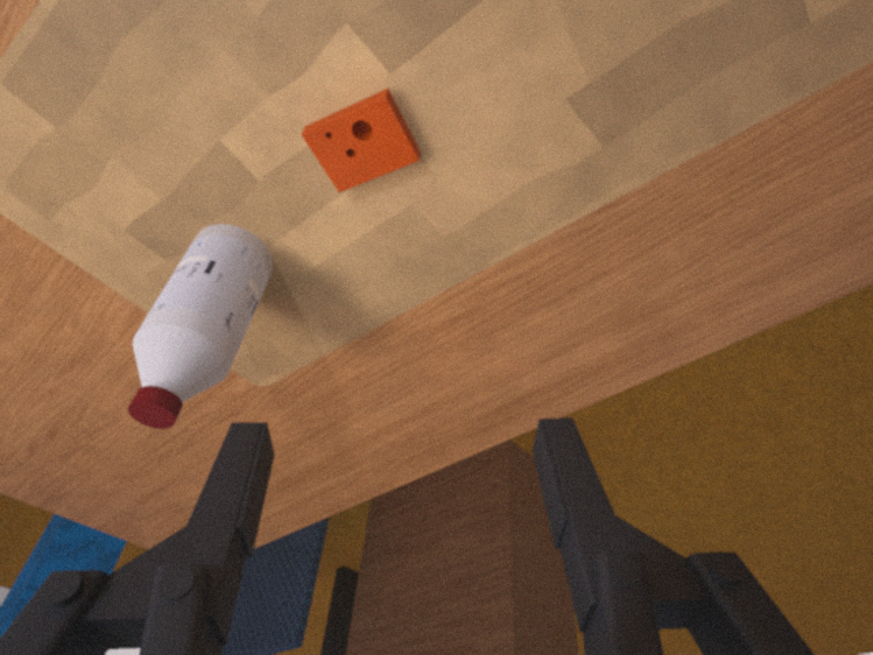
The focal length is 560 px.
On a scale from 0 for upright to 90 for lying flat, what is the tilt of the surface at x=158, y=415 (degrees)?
89

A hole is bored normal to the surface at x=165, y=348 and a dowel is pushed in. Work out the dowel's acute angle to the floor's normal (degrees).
58

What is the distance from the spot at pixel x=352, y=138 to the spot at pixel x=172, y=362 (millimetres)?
194

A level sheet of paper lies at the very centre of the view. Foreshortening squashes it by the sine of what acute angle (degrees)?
45

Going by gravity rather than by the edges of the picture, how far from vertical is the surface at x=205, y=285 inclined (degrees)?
0

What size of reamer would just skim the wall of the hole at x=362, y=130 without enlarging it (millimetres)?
15

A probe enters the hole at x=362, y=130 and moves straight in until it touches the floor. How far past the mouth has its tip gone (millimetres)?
12

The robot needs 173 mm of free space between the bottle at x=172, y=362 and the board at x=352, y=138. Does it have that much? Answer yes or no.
No.

